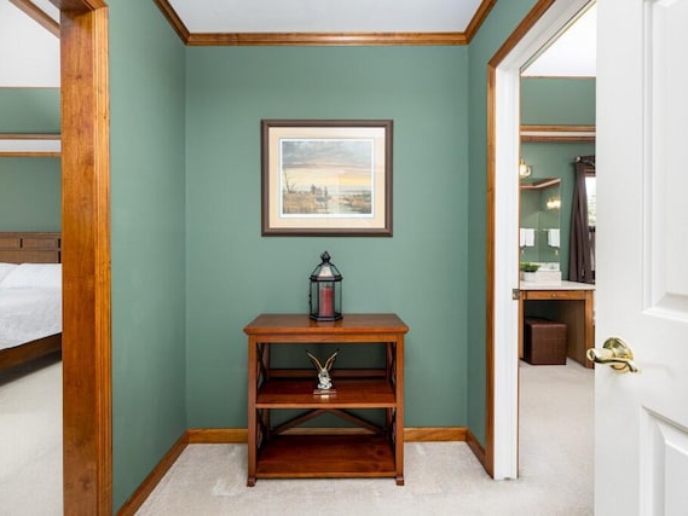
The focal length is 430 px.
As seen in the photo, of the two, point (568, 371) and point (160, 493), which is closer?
point (160, 493)

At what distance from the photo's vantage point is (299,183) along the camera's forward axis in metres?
2.66

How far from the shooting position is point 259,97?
104 inches

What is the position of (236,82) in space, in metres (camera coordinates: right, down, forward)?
(-0.66, -1.07, 2.65)

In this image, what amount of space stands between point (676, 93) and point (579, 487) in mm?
2031

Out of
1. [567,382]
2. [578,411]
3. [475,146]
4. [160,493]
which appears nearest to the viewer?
[160,493]

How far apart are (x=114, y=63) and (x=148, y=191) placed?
58 cm

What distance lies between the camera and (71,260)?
1655 mm

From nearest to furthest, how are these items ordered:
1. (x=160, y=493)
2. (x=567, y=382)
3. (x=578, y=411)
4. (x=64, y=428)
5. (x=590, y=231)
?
(x=64, y=428), (x=160, y=493), (x=578, y=411), (x=567, y=382), (x=590, y=231)

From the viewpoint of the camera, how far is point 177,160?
250 cm

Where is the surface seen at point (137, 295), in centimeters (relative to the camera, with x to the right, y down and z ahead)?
(-95, 17, 198)

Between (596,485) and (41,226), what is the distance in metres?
5.77

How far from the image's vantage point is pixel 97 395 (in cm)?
165

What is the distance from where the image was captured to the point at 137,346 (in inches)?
78.0

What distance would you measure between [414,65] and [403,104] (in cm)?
24

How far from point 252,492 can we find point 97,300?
3.89ft

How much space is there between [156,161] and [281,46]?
1070mm

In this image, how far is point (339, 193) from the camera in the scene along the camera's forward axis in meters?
2.66

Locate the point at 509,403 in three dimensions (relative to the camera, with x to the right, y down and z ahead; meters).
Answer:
(0.86, 0.75, 2.23)

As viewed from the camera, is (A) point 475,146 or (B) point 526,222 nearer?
(A) point 475,146

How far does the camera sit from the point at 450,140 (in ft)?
8.72

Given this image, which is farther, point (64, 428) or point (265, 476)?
point (265, 476)

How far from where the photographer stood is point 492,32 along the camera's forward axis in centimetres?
222
